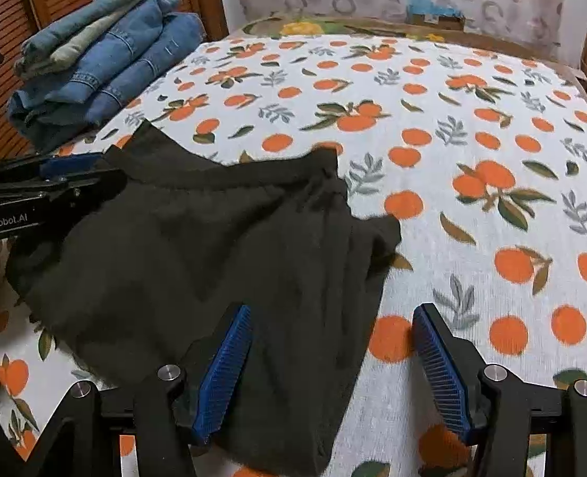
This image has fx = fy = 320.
Prompt: Along the viewing direction, how far away is the point at (203, 11)?
A. 2428 mm B. 5019 mm C. 568 mm D. 1174 mm
Response: D

Prompt: Distance of the point at (438, 327) relative to the point at (242, 268)?
A. 239 mm B. 81 mm C. 139 mm
Response: B

Prompt: In this picture, how far from the camera is the point at (438, 327)?
A. 59 mm B. 94 mm C. 151 mm D. 241 mm
Response: B

Prompt: Which is the far one, the point at (242, 268) or the point at (189, 28)?
A. the point at (189, 28) B. the point at (242, 268)
Response: A

